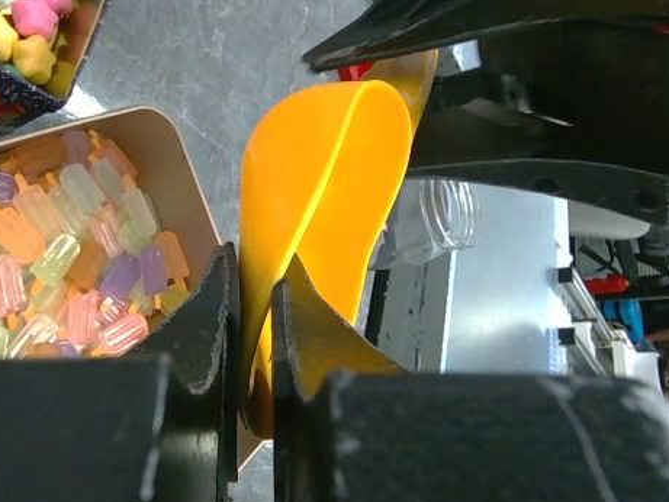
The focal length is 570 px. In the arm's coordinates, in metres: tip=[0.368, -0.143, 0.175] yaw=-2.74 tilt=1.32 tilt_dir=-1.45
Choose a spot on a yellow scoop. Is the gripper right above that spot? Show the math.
Yellow scoop: at (325, 157)
Where the gripper would land: (6, 306)
Error right in the picture ≈ -0.002 m
Error up in the picture ≈ 0.021 m
Picture right, in the arm's axes = (cos(yaw), sin(yaw)) = (cos(-2.74), sin(-2.74)) = (-0.920, -0.391)
Picture up, in the arm's axes = (-sin(yaw), cos(yaw)) = (0.391, -0.920)
Move = error right × picture right + error up × picture up = -0.002 × (-0.920, -0.391) + 0.021 × (0.391, -0.920) = (0.010, -0.019) m
Target = tip + move = (0.368, -0.143) + (0.010, -0.019) = (0.378, -0.162) m
Length of the move = √(0.010² + (-0.019)²) = 0.021 m
Lined up (within 0.02 m)? 0.021 ≥ 0.02, so no
